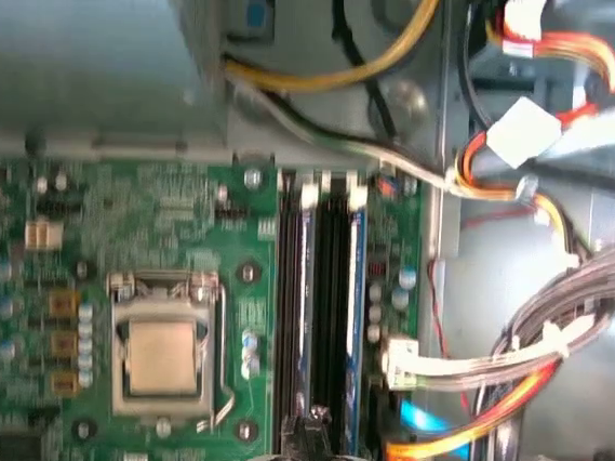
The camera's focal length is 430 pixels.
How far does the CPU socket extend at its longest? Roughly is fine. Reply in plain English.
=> Taking its longest dimension, the CPU socket measures about 7 centimeters.
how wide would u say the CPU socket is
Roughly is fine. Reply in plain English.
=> Width-wise, the CPU socket comes in at 5 centimeters.
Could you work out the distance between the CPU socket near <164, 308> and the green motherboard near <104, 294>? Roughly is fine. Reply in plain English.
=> In the real scene, the CPU socket near <164, 308> and the green motherboard near <104, 294> are separated by 3 centimeters, point to point.
